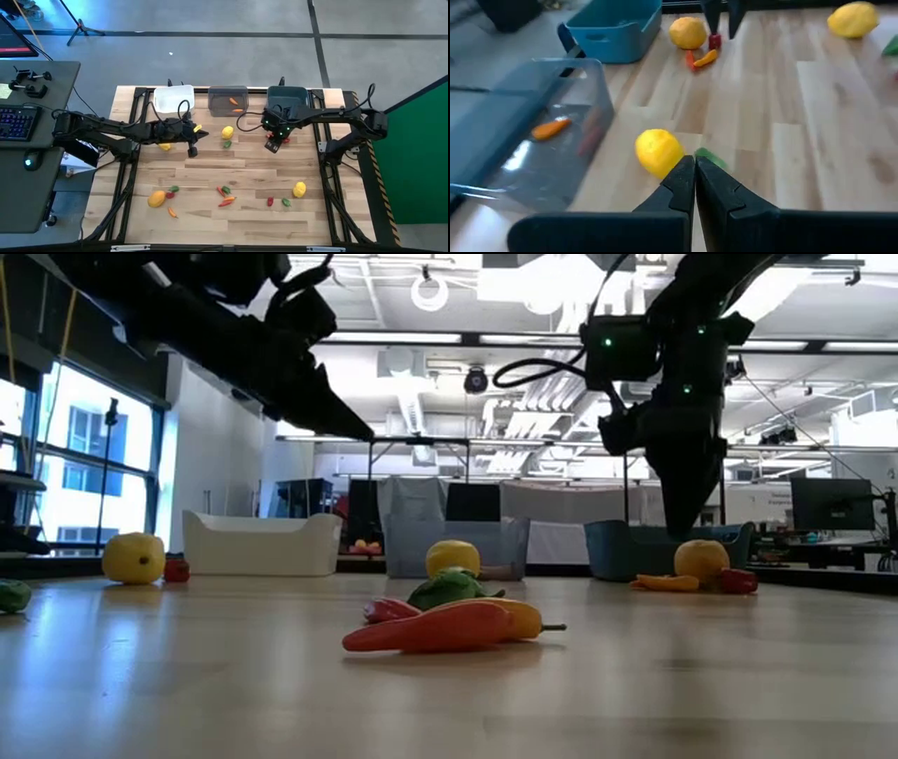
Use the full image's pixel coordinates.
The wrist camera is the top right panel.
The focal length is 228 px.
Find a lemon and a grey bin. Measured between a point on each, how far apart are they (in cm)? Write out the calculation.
Lemon: pixel (658, 150), depth ~ 23.6 cm
Grey bin: pixel (569, 63), depth ~ 32.4 cm
Gap across the image ~ 17.7 cm
Depth gap = 32.4 - 23.6 = 8.8 cm
Distance = sqrt(gap across the image**2 + depth gap**2) = sqrt(17.7**2 + 8.8**2) = 19.8 cm
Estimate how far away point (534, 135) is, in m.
0.325
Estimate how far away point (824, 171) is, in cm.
24.5
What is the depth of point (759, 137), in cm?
28.6
